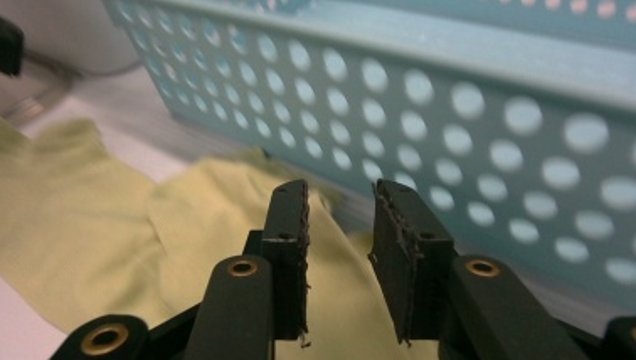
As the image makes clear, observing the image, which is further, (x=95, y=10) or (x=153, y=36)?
(x=95, y=10)

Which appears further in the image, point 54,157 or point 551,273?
point 54,157

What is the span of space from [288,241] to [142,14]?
0.153 metres

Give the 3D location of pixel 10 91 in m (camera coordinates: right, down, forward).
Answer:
(-0.225, -0.065, 0.262)

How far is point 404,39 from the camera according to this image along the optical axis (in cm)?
26.7

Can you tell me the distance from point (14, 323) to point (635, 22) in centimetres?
36.0

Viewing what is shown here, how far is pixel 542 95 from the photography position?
0.305 ft

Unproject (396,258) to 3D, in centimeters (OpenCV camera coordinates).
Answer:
(1.8, 1.8, 8.5)

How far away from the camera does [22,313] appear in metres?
0.147

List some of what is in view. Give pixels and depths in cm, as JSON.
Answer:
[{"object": "sock", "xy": [63, 212], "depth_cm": 17.6}, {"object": "basket wall", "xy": [493, 111], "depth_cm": 10.4}]

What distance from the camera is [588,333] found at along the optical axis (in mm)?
64

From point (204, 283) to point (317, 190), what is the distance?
0.072m

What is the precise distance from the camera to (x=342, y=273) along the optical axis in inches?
4.91

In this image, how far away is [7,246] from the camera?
0.549ft

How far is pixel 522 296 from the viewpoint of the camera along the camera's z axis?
0.205 feet

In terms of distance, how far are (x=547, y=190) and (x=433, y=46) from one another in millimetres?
176

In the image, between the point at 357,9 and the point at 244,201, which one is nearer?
the point at 244,201

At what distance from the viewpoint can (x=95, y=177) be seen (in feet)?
0.644
